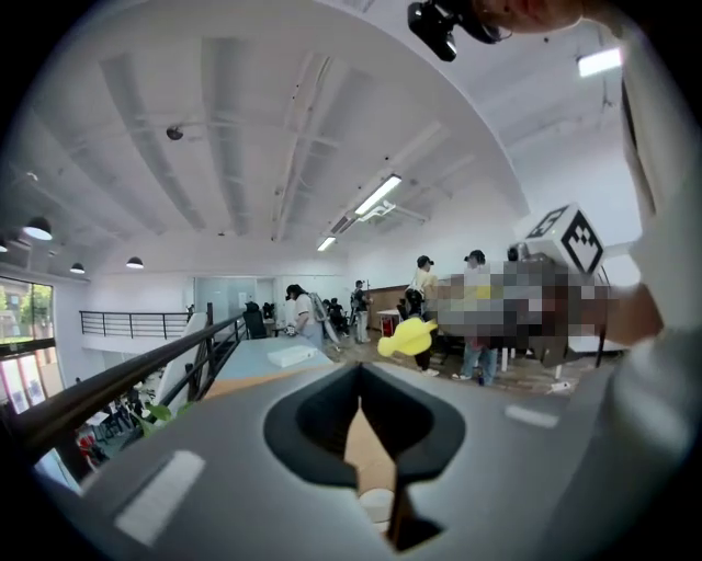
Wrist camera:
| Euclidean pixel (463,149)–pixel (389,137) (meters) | 1.17 |
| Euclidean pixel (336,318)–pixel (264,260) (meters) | 2.97 |
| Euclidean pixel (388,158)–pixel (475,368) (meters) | 3.63 |
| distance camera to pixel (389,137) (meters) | 1.96 |
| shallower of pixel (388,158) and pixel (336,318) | pixel (388,158) |
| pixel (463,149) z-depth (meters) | 1.90 |
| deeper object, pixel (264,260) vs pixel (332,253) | pixel (332,253) |
